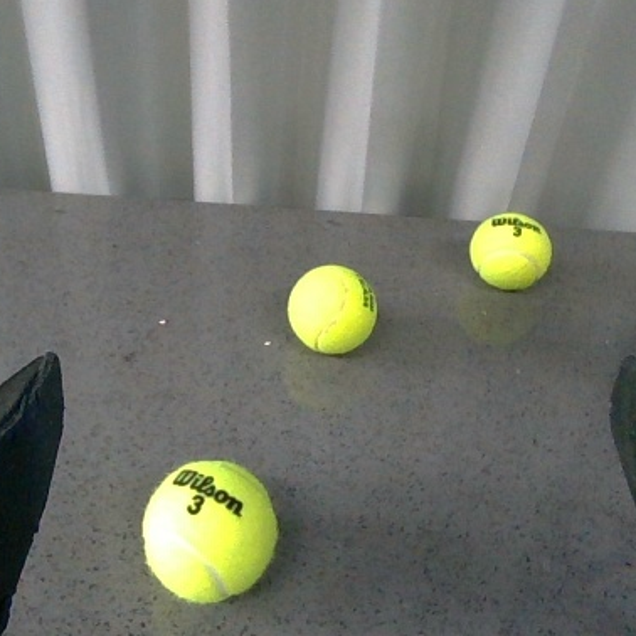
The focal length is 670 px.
A gripper closing on the yellow-green ball seen at (209, 517) needs an opening of about 0.07m.
